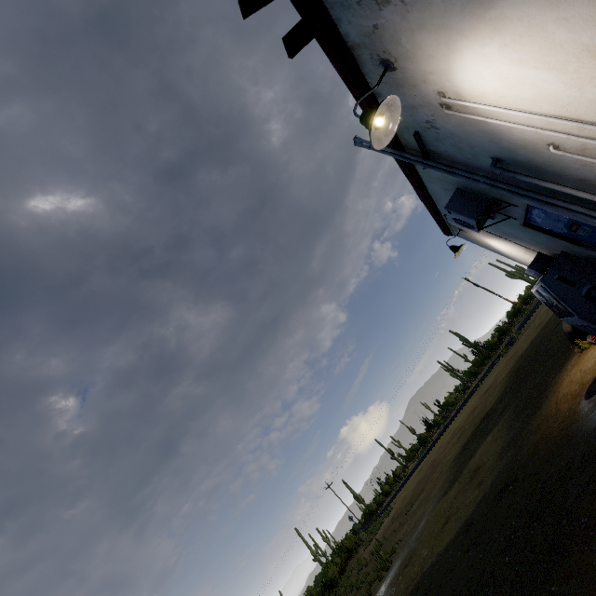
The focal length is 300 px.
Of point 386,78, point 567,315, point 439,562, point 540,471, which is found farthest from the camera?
point 439,562

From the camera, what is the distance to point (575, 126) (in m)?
2.39

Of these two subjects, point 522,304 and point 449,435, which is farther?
point 522,304

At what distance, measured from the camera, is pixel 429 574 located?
746 centimetres

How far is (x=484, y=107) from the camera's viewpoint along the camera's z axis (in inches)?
104

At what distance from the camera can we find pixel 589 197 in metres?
3.02

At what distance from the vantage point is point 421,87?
2.94 metres

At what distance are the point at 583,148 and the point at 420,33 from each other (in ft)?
5.66

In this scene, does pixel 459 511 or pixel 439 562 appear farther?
pixel 459 511

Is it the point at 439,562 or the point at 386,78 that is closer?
the point at 386,78

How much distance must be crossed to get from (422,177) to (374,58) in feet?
9.97

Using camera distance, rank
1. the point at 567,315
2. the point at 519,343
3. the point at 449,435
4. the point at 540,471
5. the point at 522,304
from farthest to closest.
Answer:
the point at 522,304 → the point at 449,435 → the point at 519,343 → the point at 567,315 → the point at 540,471

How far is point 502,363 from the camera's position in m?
23.7

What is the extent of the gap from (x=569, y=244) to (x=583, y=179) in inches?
97.4

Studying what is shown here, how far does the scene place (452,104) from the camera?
9.68 feet

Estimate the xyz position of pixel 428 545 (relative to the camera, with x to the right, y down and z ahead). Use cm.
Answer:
(412, 778, 938)

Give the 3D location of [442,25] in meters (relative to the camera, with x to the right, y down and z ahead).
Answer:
(1.03, -1.95, 2.13)

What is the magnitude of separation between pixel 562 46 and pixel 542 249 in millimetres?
5180

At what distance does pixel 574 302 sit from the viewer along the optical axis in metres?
5.16

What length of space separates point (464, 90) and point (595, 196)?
1744mm

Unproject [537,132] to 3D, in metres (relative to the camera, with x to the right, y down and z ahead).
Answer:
(2.17, -1.49, 2.69)

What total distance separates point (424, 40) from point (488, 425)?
15.5 meters

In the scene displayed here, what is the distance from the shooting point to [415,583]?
806cm
